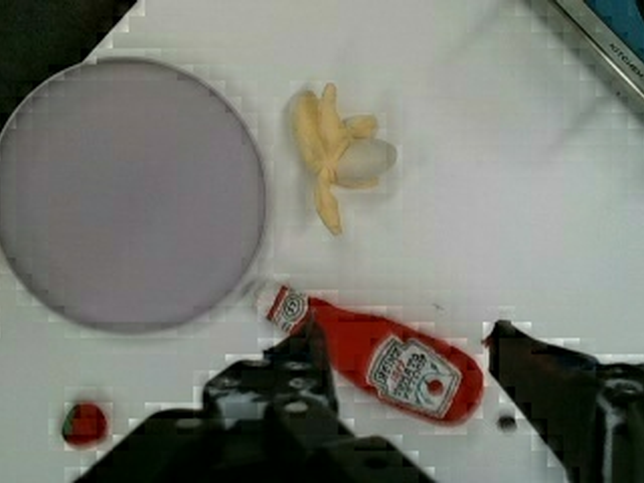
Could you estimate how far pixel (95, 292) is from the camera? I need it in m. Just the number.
0.558
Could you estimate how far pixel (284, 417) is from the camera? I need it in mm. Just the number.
106
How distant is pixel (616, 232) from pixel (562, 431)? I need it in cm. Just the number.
51.3
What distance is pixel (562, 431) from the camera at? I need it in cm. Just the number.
14.6
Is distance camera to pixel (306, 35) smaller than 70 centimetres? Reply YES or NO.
YES.
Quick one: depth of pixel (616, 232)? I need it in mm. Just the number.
605
